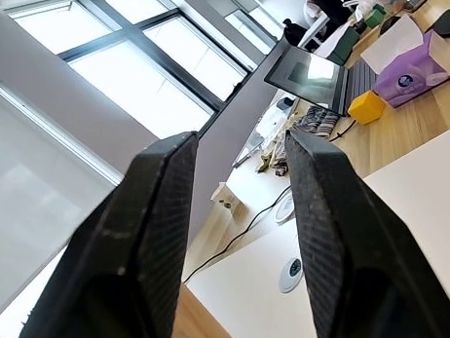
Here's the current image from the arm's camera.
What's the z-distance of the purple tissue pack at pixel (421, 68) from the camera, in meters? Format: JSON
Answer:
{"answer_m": 0.524}
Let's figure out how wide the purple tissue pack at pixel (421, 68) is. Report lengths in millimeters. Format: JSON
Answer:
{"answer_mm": 81}
